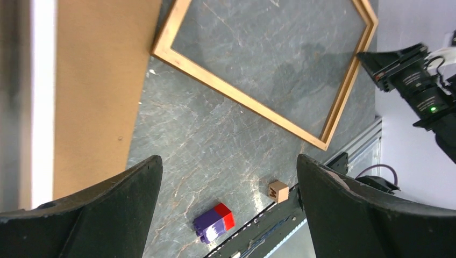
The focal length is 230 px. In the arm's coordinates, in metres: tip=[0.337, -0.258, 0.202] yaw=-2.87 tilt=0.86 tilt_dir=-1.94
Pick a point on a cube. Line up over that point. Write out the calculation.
Cube: at (277, 189)
Spot straight below the gripper: (146, 117)
Error right in the image ≈ 0.235 m
Error up in the image ≈ -0.167 m
Image right, in the arm's axes = (cos(yaw), sin(yaw)) = (cos(-2.87), sin(-2.87)) = (-0.963, -0.268)
Image up, in the arm's axes = (-sin(yaw), cos(yaw)) = (0.268, -0.963)
Move = error right · image right + error up · image up = 0.235 · (-0.963, -0.268) + (-0.167) · (0.268, -0.963) = (-0.271, 0.098) m
Target = tip + move = (0.337, -0.258) + (-0.271, 0.098) = (0.066, -0.160) m
Length of the move = √((-0.271)² + 0.098²) = 0.288 m
Lined up to begin with (within 0.02 m)? 0.288 ≥ 0.02, so no
